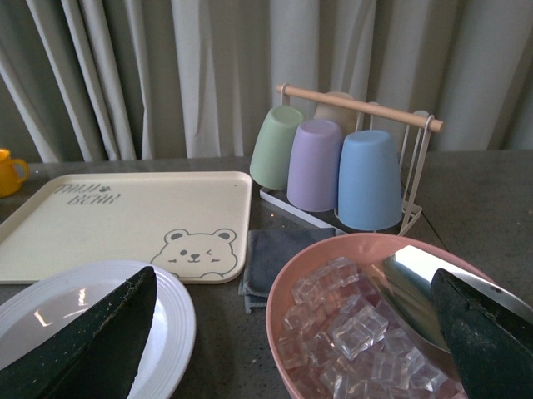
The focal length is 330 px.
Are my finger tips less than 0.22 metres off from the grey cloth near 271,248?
No

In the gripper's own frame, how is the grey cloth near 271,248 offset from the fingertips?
0.003 metres left, then 0.199 metres down, then 0.269 metres forward

